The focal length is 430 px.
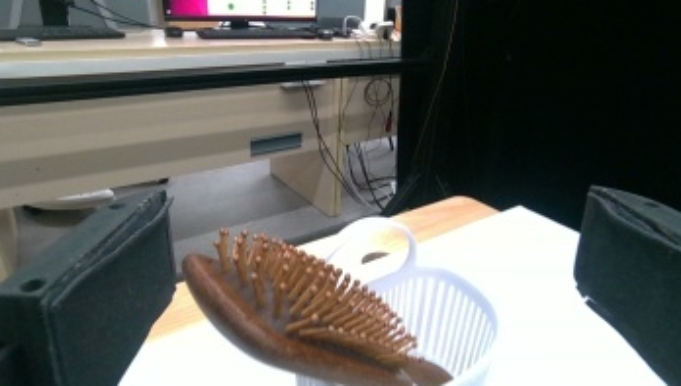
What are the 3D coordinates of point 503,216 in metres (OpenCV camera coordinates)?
(0.230, 0.033, 0.607)

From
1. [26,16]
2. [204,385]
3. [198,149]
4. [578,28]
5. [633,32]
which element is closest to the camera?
[204,385]

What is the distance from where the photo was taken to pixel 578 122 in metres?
1.277

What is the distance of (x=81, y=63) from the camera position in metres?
1.072

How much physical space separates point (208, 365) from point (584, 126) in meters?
1.283

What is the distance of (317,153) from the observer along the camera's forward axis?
1.775 meters

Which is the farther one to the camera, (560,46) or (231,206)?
(231,206)

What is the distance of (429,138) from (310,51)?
50.7 cm

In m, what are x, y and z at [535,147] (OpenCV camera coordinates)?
(0.645, -0.150, 1.419)

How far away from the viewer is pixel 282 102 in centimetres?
149.9

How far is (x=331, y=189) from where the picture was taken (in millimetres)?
1788

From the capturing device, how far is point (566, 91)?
1.284m

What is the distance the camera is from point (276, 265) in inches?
6.86

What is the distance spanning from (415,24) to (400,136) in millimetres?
382

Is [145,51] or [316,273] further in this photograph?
[145,51]

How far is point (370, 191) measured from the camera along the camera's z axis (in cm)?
192.9

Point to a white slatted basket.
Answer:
[421, 334]

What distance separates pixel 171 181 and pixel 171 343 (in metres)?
1.859

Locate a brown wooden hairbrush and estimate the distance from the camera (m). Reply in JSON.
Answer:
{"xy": [300, 320], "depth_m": 0.162}
